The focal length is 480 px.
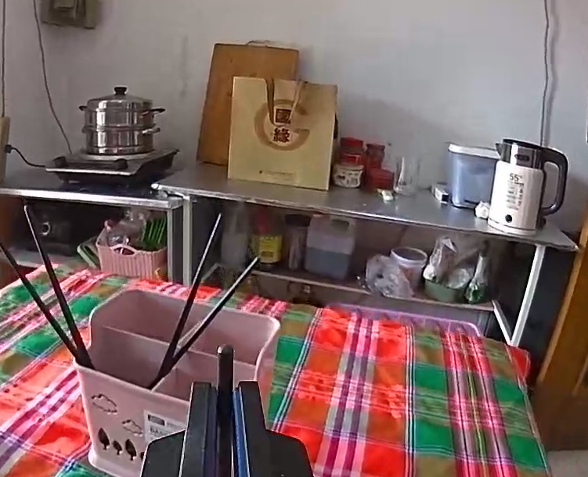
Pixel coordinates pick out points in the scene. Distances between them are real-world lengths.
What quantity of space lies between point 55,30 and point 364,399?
1.79 metres

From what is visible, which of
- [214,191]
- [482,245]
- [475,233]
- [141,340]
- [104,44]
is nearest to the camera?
[141,340]

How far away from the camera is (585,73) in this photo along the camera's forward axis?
4.750ft

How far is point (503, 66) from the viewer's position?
4.926 feet

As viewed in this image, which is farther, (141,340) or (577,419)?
(577,419)

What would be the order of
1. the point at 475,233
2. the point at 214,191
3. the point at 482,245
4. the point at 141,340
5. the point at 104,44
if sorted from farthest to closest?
1. the point at 104,44
2. the point at 482,245
3. the point at 214,191
4. the point at 475,233
5. the point at 141,340

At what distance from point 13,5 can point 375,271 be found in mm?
1580

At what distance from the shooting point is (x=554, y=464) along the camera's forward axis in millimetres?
1319

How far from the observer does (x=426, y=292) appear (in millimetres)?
1595

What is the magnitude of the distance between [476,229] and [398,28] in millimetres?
767

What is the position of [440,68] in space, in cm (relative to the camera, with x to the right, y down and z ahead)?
(51.9, -58.8, 154.7)

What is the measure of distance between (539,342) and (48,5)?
2.08 metres

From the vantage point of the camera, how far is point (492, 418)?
0.49 metres

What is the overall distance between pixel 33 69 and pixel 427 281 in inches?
63.05

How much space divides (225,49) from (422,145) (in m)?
0.77

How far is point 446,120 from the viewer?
5.232ft

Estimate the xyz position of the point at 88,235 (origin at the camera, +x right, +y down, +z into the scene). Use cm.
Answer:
(-69.7, -1.6, 153.7)

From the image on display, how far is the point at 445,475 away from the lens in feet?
1.32

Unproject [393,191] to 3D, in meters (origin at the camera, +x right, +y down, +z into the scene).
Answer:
(0.326, -0.153, 1.548)

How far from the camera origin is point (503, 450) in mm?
441

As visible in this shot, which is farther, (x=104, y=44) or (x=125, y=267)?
(x=104, y=44)

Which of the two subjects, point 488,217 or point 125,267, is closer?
point 488,217

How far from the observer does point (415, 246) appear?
170.2 centimetres
